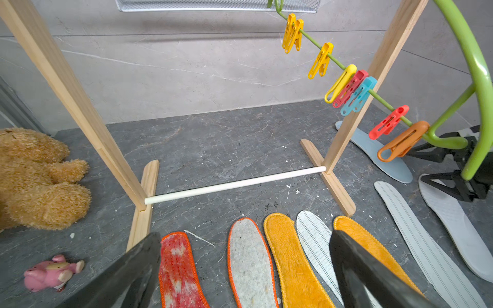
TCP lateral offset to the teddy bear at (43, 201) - 13 inches left
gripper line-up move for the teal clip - 6 inches right and 1 inch up
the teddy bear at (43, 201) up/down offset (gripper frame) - 4 inches down
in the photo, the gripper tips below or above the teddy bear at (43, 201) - below
